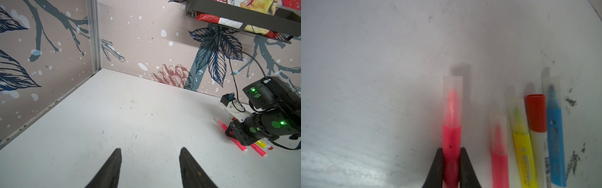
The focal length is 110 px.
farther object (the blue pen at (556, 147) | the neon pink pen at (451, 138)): blue pen
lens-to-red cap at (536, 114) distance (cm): 11.7
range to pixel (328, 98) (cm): 7.1
